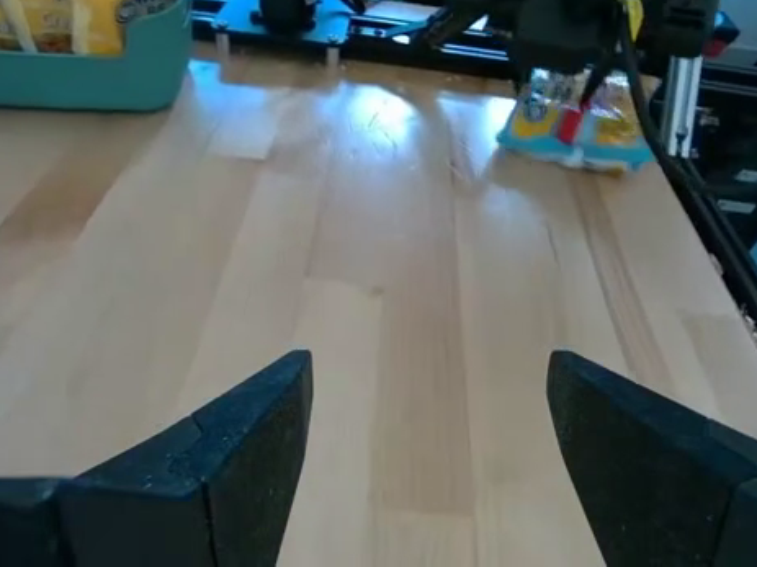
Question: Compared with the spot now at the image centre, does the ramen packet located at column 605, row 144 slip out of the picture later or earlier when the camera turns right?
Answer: later

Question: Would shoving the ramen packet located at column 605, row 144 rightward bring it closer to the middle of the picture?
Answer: no

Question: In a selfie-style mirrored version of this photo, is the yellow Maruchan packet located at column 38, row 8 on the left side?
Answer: no

